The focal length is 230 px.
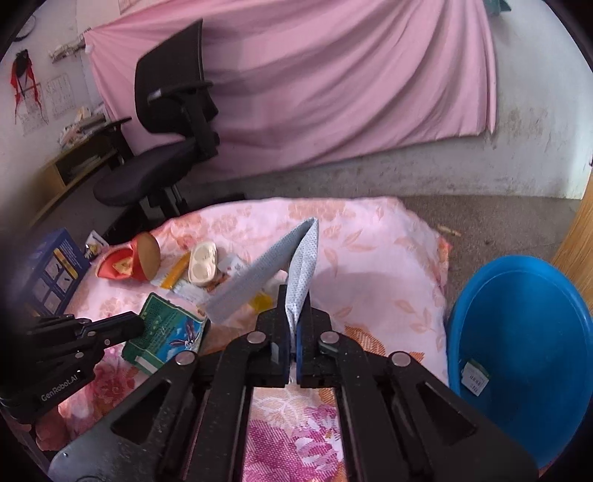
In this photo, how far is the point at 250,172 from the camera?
100.8cm

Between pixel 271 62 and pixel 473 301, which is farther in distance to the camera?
pixel 271 62

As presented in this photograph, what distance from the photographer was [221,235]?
256 mm

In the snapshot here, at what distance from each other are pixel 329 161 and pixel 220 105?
0.533 m

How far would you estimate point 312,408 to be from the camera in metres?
0.100

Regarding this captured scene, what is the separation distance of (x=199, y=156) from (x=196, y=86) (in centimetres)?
23.1

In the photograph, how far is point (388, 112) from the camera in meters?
0.754

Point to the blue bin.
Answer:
[519, 334]

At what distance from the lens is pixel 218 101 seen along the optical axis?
31.35 inches

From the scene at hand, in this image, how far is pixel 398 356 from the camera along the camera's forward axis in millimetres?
65

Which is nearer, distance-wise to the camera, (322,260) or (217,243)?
(322,260)

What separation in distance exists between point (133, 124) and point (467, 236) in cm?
161.1

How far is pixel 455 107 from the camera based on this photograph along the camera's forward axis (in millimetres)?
665

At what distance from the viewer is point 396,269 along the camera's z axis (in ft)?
0.568

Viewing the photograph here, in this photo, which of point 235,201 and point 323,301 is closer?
point 323,301

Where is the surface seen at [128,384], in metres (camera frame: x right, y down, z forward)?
(-0.128, 0.116, 0.112)

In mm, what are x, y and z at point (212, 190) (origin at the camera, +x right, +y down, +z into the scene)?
(-436, -245, 1167)

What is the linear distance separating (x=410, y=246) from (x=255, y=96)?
85.9 centimetres

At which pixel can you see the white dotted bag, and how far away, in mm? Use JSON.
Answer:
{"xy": [304, 260], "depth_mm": 119}
